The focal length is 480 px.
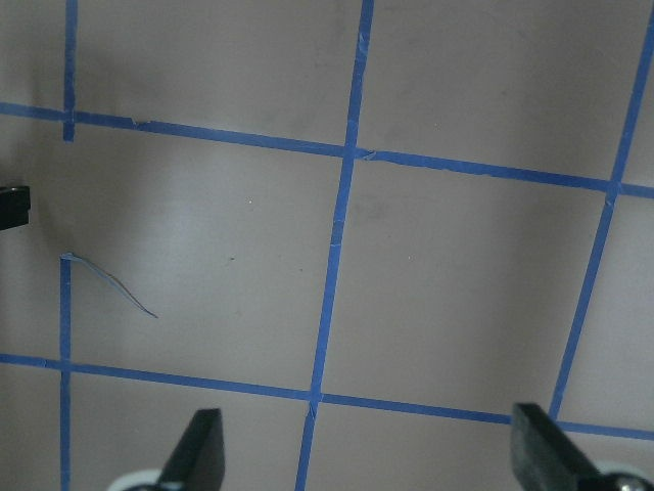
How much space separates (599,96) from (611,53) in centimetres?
3.5

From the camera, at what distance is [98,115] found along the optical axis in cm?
41.3

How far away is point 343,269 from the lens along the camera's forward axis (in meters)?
0.442

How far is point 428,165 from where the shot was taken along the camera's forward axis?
0.420m

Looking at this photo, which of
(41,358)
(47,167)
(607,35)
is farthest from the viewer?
(41,358)

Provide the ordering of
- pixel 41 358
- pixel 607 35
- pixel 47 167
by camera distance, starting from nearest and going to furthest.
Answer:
pixel 607 35 < pixel 47 167 < pixel 41 358

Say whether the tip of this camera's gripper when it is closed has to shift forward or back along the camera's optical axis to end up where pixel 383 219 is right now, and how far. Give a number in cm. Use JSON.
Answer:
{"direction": "forward", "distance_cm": 27.1}

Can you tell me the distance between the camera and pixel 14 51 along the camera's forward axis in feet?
1.317

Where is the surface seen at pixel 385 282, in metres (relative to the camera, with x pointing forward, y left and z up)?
(0.445, -0.053, -0.035)

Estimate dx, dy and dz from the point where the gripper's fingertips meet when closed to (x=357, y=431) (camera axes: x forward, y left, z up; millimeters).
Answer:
(319, -16, -129)

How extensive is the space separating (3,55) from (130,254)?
0.198 metres

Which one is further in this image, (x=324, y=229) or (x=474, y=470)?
(x=474, y=470)

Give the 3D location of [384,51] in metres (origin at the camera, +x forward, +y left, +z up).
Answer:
(0.400, -0.047, 0.163)

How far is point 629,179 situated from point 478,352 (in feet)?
0.679

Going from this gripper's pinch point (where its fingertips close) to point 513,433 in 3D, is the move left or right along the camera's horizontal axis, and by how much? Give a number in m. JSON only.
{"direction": "right", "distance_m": 0.045}

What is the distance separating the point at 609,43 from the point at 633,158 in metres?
0.100

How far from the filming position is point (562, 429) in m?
0.477

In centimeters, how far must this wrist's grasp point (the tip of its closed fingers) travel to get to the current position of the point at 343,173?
28.9

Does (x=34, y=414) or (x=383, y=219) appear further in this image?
(x=34, y=414)

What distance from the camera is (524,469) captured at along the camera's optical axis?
0.445ft

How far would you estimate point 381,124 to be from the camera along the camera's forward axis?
0.413 metres

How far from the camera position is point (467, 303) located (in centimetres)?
44.8

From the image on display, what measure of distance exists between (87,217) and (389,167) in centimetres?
27.8

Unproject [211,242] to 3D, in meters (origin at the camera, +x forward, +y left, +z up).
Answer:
(0.437, 0.109, 0.002)

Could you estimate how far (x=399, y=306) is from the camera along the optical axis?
45.0 cm

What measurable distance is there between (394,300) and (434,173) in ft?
0.403

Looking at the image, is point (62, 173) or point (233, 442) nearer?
point (62, 173)
